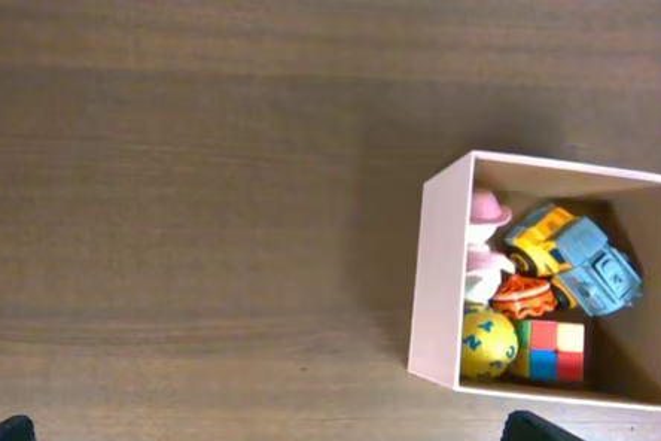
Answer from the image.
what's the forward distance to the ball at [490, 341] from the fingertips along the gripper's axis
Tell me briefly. Approx. 26.7 cm.
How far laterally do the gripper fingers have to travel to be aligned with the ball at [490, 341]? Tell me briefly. For the ball at [490, 341]: 18.1 cm right.
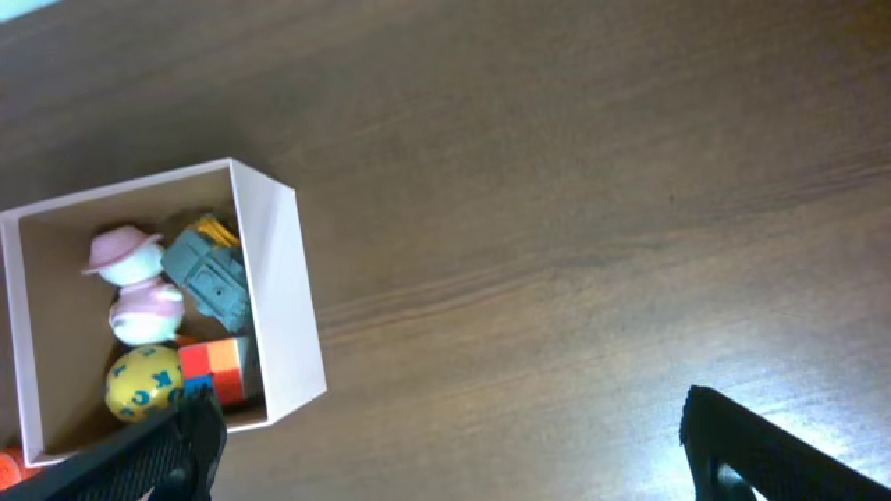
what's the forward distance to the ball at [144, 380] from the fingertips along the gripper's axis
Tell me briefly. Approx. 20.5 cm.
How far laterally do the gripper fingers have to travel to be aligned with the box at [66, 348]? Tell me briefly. For the box at [66, 348]: 30.3 cm left.
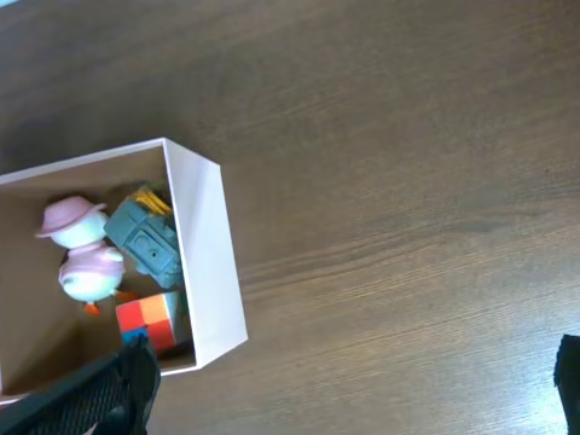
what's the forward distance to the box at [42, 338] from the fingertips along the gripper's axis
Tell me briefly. Approx. 21.6 cm.
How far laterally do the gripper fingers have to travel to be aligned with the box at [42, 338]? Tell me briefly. For the box at [42, 338]: 29.3 cm left.
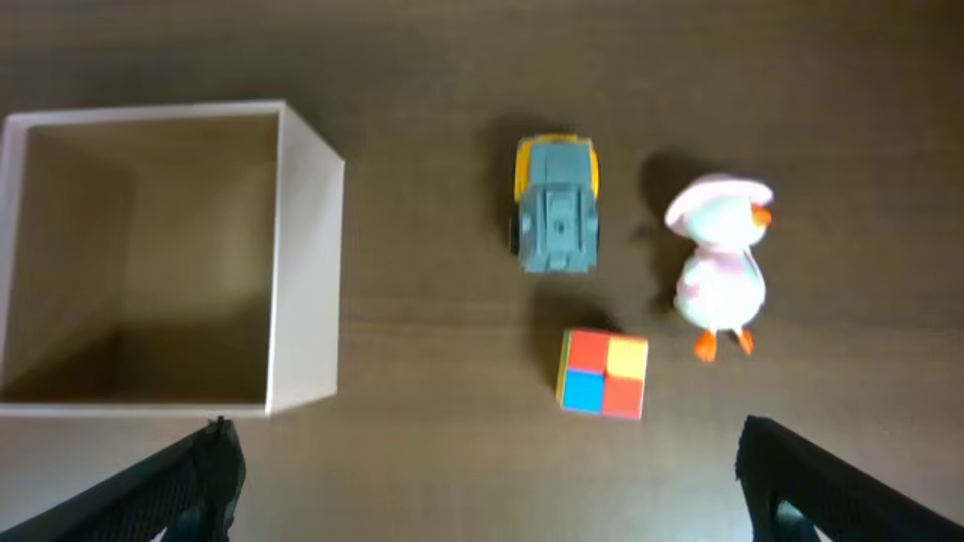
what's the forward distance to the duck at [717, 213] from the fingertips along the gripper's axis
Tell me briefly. Approx. 24.1 cm.
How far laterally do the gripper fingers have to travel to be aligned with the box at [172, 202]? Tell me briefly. For the box at [172, 202]: 26.1 cm left.
